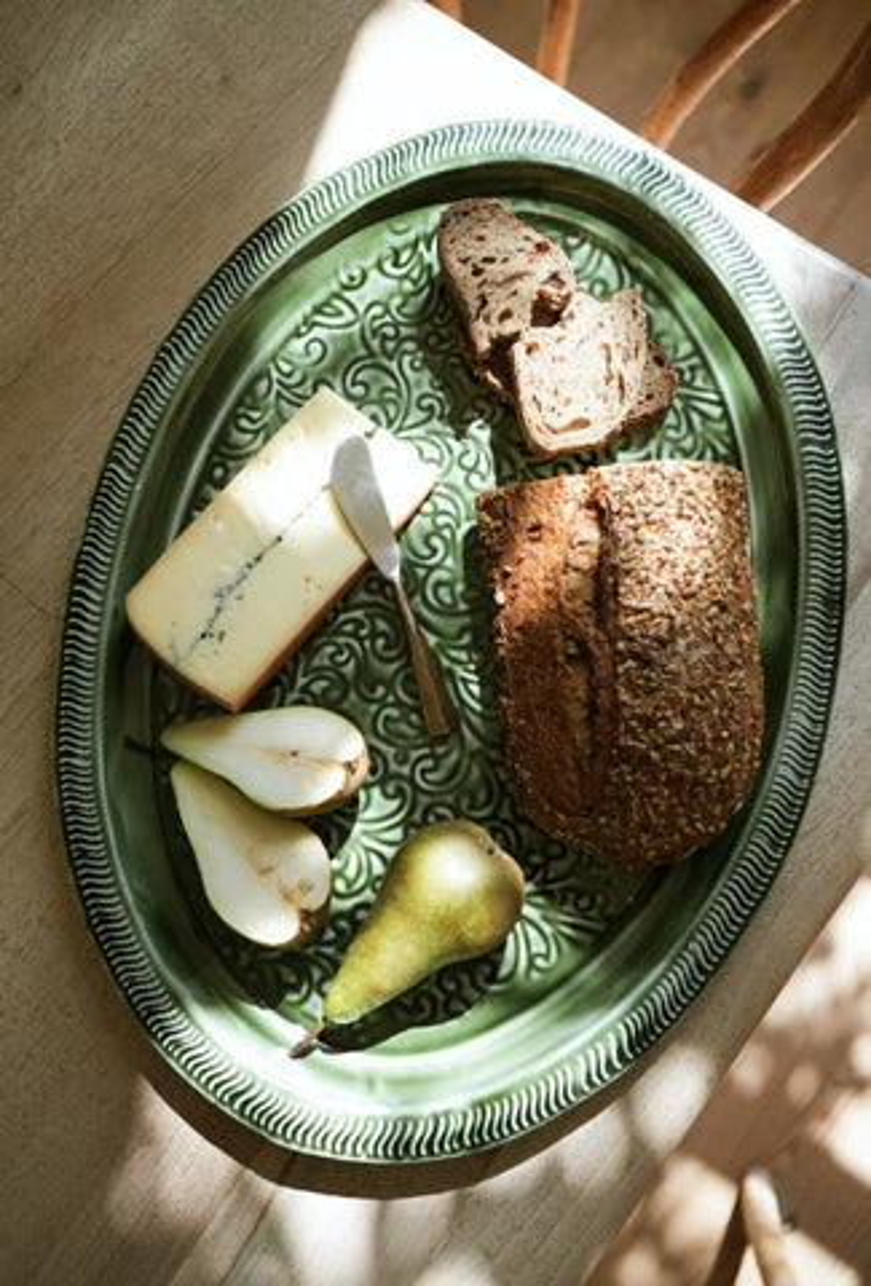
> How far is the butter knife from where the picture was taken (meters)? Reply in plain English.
I'd say 0.858 m.
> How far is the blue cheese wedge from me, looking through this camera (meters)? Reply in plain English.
0.859 m, roughly.
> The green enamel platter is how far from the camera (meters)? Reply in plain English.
About 0.868 m.
